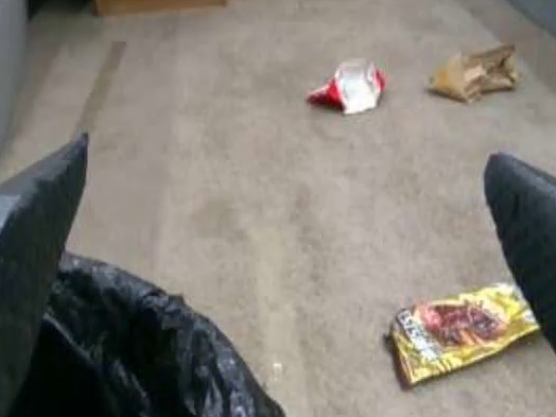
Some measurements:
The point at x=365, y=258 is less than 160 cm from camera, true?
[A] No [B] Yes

B

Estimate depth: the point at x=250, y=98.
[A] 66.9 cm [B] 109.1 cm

B

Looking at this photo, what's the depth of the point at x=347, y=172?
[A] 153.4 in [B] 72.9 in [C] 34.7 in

C

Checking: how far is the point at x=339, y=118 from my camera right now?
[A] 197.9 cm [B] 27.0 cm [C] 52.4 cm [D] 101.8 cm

D

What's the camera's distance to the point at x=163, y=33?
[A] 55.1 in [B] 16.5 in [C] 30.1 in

A

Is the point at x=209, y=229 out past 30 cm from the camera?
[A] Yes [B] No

A

